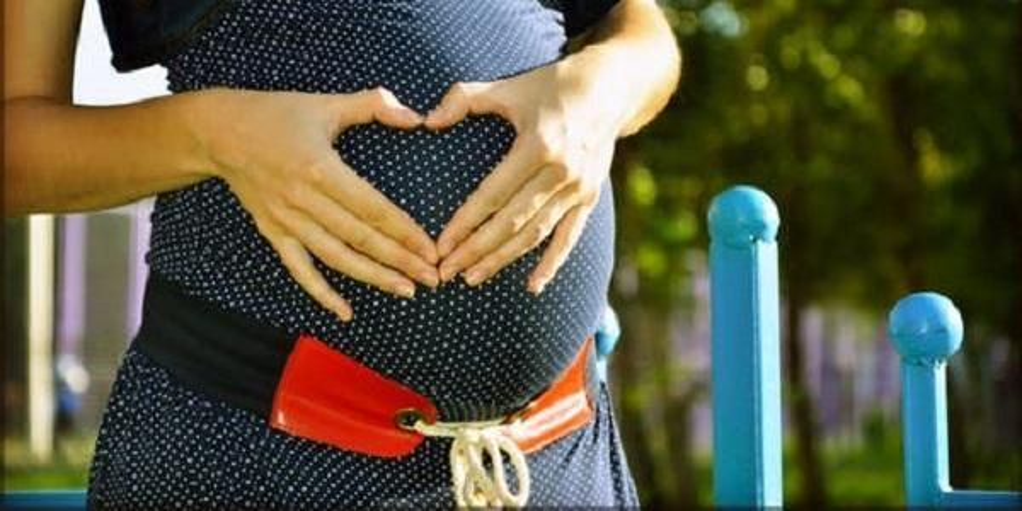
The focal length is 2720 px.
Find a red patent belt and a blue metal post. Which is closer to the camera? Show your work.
Red patent belt: pixel (350, 394), depth ≈ 185.7 cm
Blue metal post: pixel (746, 350), depth ≈ 234.0 cm
Depths: 185.7 < 234.0
Closer to the camera: red patent belt
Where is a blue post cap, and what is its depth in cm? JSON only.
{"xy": [743, 217], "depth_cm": 240.6}
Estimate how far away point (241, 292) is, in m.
1.869
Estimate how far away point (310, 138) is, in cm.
179.5
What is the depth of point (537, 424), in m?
1.917
